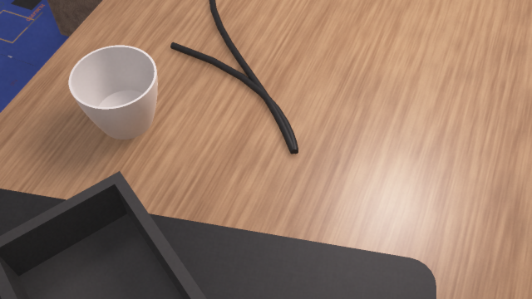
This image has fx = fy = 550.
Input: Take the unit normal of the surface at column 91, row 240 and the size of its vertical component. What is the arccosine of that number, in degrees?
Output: 1°
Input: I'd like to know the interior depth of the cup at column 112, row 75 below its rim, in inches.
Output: 1.5 in
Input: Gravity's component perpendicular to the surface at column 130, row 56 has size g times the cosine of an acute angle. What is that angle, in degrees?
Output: 83°
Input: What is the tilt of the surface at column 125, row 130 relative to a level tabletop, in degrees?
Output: 75°
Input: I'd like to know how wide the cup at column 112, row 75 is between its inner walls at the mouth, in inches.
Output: 2.2 in
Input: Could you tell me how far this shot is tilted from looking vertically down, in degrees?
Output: 36°
